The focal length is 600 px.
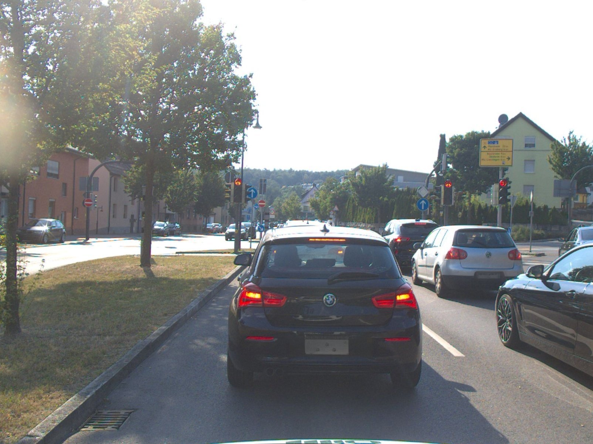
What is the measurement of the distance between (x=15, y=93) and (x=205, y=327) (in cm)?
386

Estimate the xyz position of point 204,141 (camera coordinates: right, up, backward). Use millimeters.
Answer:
(-2442, 2041, -15953)

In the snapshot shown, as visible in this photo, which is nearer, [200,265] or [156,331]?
[156,331]

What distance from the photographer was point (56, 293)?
11.4 m

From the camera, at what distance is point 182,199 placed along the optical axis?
7651cm

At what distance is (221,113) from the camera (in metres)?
16.9

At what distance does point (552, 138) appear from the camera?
6800 centimetres

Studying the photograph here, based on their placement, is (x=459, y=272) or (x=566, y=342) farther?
(x=459, y=272)

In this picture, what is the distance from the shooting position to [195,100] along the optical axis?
48.9 feet

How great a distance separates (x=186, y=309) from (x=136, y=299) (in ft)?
4.55

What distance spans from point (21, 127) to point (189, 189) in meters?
71.1

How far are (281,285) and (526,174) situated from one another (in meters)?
69.4

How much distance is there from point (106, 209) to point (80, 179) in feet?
23.6

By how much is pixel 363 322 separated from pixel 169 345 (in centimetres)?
312

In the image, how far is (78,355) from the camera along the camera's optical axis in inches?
241

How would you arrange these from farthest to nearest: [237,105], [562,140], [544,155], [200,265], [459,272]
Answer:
1. [544,155]
2. [562,140]
3. [200,265]
4. [237,105]
5. [459,272]

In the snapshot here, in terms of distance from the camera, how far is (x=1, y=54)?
6334 millimetres

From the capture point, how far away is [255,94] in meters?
17.0

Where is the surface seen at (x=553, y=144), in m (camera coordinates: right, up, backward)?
(25.57, 7.36, -59.22)

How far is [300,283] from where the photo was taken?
488 centimetres

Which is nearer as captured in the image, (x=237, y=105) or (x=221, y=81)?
(x=221, y=81)

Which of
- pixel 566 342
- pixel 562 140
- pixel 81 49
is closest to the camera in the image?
pixel 81 49

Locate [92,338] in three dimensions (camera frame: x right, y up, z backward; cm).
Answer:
(-235, -128, -690)
